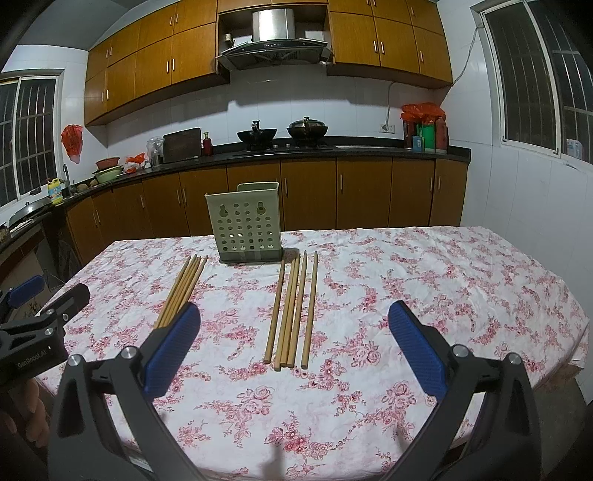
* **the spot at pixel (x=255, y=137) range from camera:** 156 centimeters.
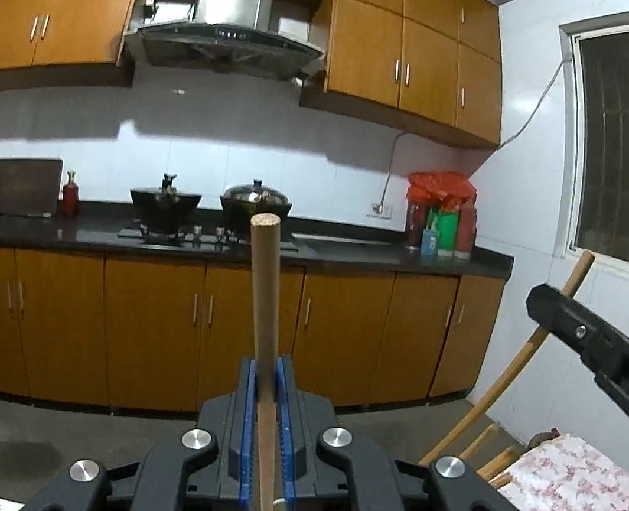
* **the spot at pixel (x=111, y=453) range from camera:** 106 centimeters.
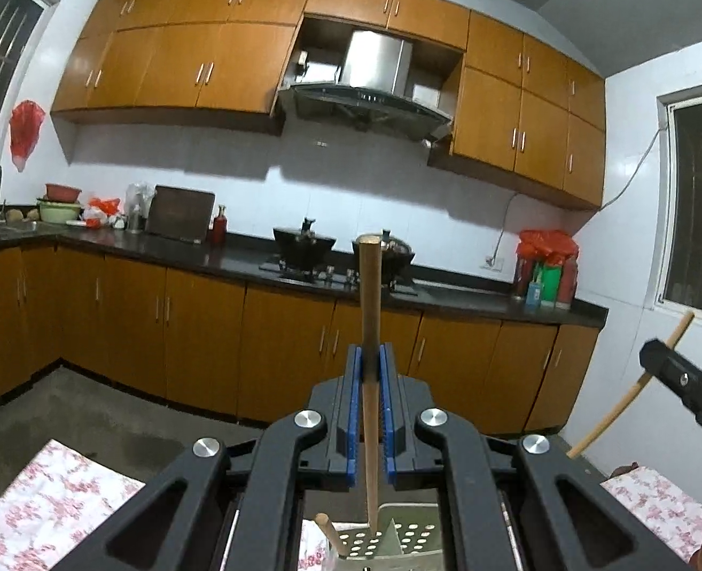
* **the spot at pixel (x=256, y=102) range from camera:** 137 centimeters.
